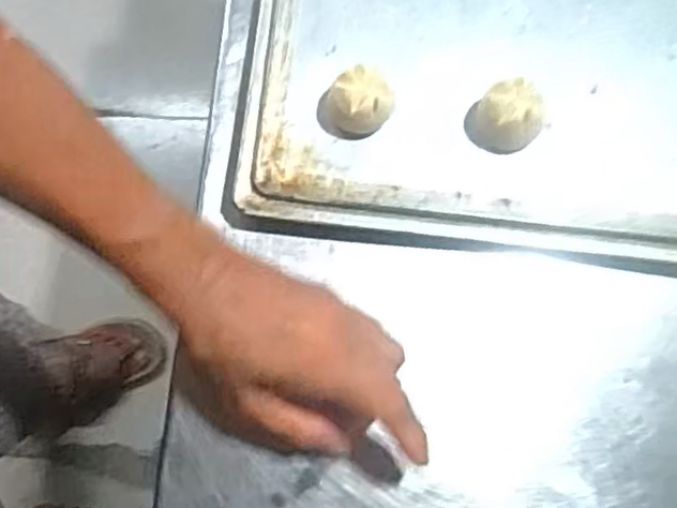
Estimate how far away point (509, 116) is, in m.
0.419
